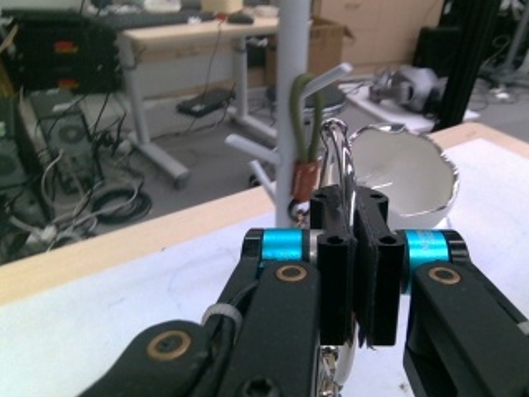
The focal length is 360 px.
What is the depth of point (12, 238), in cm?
123.1
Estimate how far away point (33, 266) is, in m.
0.376
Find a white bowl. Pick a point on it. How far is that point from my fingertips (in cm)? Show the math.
Where the fingertips would meet: at (341, 223), depth: about 11.4 cm
White bowl: at (403, 168), depth: about 43.2 cm
Forward = object depth - fingertip depth = 43.2 - 11.4 = 31.8 cm
Right of the fingertips: about 10.2 cm
Down from the fingertips: about -4.4 cm
Straight-line distance = sqrt(forward^2 + right^2 + down^2) = sqrt(31.8^2 + 10.2^2 + (-4.4)^2) = 33.7 cm
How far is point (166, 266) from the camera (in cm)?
36.4
